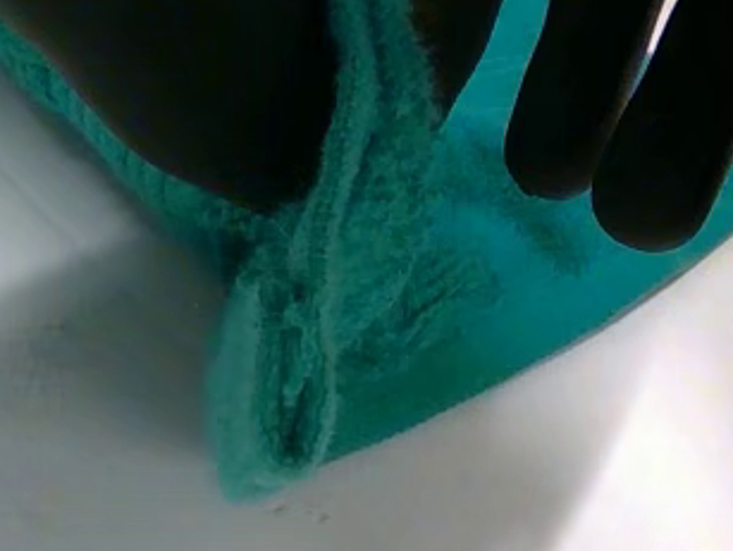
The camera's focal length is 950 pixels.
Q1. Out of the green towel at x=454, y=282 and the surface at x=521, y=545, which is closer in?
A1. surface at x=521, y=545

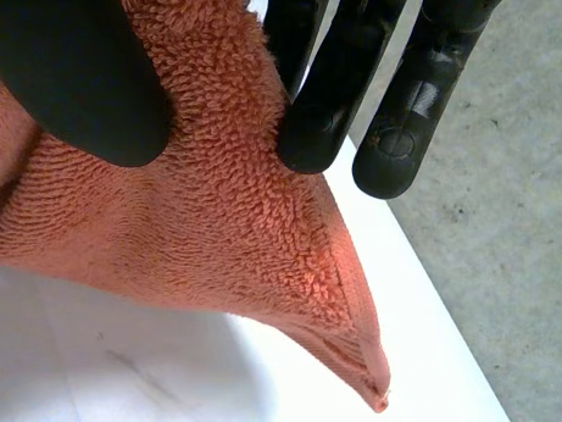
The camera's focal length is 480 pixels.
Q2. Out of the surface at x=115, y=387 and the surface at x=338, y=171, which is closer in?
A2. surface at x=115, y=387

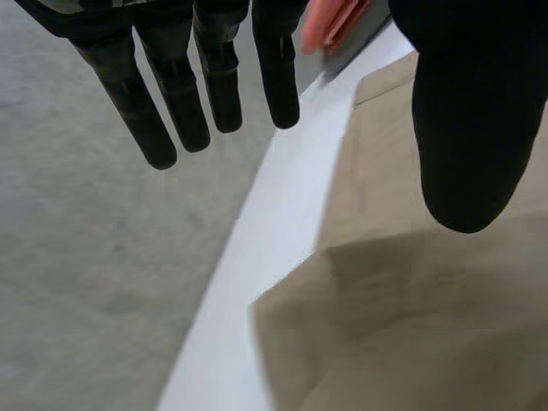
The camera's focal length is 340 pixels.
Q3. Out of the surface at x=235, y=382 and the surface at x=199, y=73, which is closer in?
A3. surface at x=235, y=382

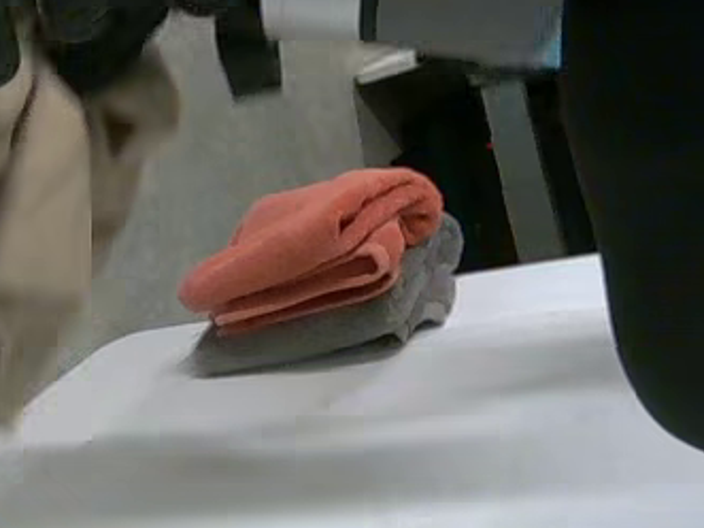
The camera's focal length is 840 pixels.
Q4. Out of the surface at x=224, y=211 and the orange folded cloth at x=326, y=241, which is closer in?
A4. orange folded cloth at x=326, y=241

